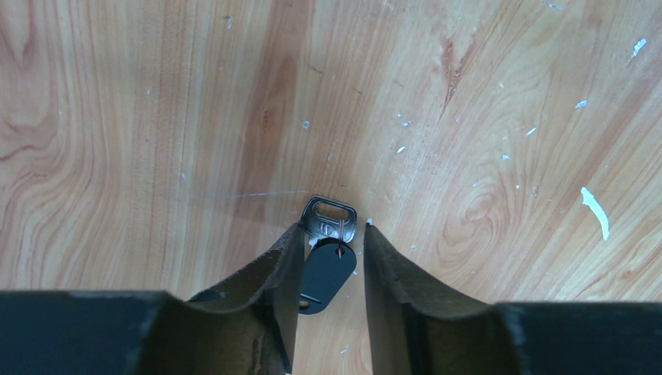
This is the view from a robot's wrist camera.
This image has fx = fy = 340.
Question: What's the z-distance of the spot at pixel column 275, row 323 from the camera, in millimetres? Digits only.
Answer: 65

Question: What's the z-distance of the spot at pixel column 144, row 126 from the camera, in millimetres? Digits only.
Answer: 133

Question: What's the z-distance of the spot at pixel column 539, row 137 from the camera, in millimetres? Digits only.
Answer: 140

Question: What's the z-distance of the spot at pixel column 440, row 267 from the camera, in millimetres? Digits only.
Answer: 166

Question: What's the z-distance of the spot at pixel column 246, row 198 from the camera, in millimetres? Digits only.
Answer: 147

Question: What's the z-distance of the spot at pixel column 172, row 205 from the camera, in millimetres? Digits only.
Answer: 148

